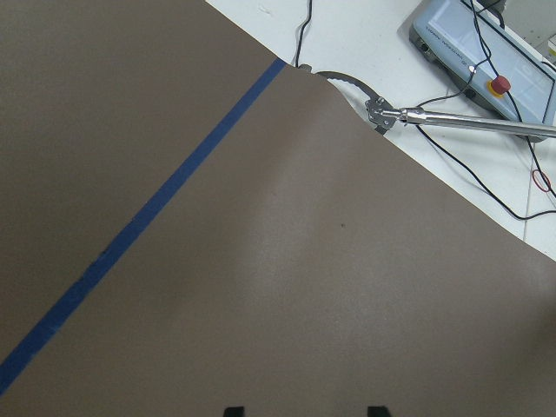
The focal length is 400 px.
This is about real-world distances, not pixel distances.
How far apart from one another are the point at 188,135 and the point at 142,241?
90 mm

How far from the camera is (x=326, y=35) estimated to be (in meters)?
0.604

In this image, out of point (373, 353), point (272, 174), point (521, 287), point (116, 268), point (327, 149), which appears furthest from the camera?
point (521, 287)

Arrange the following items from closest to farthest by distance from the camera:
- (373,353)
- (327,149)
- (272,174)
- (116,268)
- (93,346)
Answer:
1. (93,346)
2. (116,268)
3. (373,353)
4. (272,174)
5. (327,149)

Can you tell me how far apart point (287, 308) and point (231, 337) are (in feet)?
0.141

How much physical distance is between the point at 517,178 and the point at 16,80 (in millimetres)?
673

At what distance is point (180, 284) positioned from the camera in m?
0.249

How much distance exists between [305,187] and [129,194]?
0.433 feet

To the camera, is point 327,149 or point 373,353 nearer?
point 373,353

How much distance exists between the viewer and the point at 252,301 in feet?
0.862

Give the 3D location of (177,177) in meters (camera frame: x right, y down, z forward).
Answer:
(-0.070, -0.023, 0.279)

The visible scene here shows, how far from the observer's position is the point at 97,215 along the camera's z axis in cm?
24.6

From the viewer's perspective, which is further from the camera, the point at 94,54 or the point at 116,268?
the point at 94,54

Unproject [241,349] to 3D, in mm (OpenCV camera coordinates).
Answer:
(-23, 85, 247)

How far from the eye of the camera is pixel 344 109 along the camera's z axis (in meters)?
0.378

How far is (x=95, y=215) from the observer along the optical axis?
24.6cm

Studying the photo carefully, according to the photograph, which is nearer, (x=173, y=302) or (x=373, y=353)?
(x=173, y=302)

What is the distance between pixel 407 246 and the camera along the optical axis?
1.109ft

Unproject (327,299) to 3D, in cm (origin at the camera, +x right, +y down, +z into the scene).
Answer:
(3.4, 6.2, 28.6)

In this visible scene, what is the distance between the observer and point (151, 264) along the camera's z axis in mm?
247

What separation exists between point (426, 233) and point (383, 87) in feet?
1.071

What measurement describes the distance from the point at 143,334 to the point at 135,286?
0.092ft

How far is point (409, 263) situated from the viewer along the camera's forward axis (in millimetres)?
331
